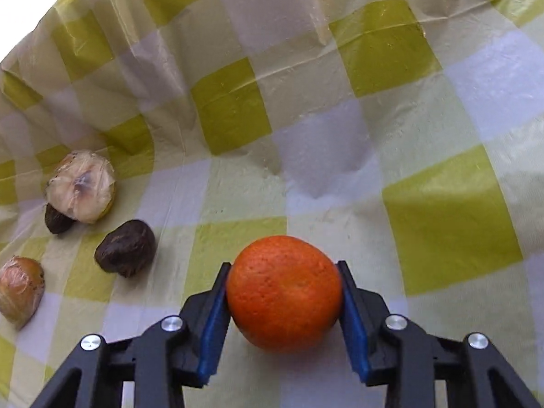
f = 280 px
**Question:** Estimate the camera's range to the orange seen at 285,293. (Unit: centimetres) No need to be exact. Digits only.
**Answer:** 9

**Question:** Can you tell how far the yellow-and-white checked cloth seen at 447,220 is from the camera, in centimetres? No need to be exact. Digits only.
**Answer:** 11

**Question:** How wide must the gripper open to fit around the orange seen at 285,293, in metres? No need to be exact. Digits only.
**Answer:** 0.04

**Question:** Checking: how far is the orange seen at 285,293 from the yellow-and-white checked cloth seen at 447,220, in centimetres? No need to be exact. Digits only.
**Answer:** 8

